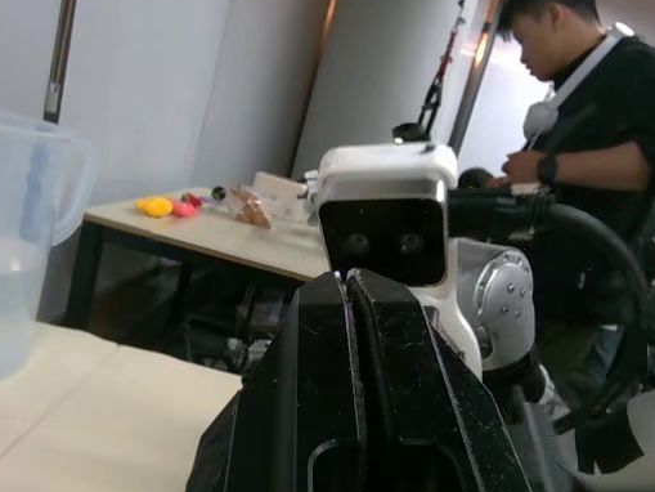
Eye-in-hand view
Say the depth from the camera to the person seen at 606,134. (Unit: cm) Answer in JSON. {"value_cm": 102.3}
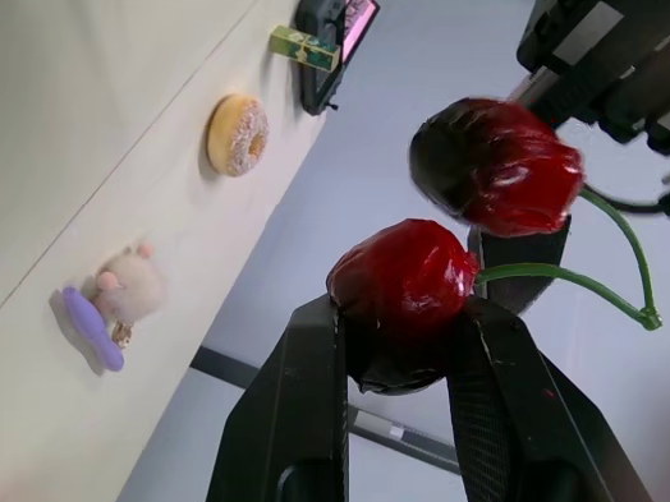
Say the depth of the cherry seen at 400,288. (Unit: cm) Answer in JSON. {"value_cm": 7.9}
